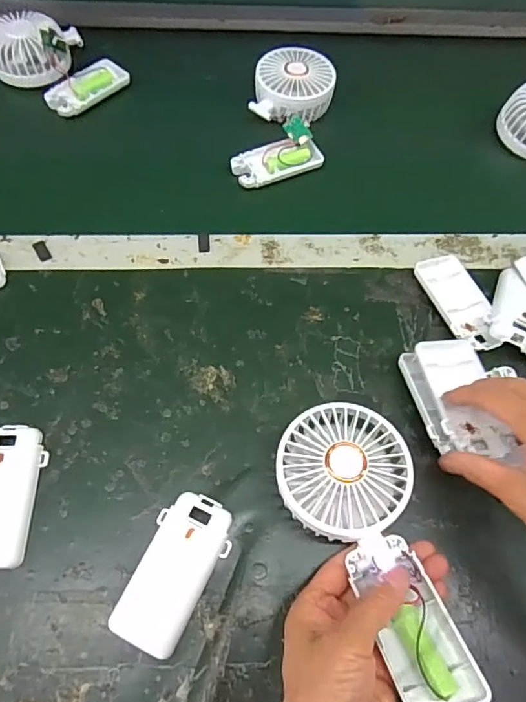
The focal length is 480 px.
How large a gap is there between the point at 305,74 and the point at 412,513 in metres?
0.47

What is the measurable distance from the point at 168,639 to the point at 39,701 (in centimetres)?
8.1

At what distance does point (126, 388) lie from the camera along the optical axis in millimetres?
378

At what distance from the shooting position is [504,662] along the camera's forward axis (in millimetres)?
301

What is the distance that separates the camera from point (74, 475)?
0.34 meters

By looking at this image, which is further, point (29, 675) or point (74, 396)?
point (74, 396)

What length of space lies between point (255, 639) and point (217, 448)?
4.90 inches

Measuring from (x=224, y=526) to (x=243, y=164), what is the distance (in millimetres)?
369

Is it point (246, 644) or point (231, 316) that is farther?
point (231, 316)

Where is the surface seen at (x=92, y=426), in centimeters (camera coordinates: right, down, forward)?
(-12.8, 5.7, 36.1)

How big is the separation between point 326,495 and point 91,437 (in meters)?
0.18

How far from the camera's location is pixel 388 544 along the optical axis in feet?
1.00

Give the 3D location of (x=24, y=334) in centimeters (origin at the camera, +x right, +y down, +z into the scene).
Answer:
(-19.6, -1.3, 39.6)

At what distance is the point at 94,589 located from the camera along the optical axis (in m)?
0.31

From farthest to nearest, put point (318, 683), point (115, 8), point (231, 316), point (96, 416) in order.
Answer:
point (115, 8) → point (231, 316) → point (96, 416) → point (318, 683)

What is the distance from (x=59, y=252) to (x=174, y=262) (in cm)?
10.3

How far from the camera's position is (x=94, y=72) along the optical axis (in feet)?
1.88

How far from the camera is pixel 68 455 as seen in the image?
0.35 m

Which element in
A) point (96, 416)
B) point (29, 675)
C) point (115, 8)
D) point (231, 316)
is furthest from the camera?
point (115, 8)

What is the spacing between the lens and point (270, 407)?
0.38 m

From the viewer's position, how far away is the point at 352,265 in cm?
44.7

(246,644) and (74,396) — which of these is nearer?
(246,644)

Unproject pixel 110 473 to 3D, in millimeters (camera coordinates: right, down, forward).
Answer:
(-109, 88, 345)
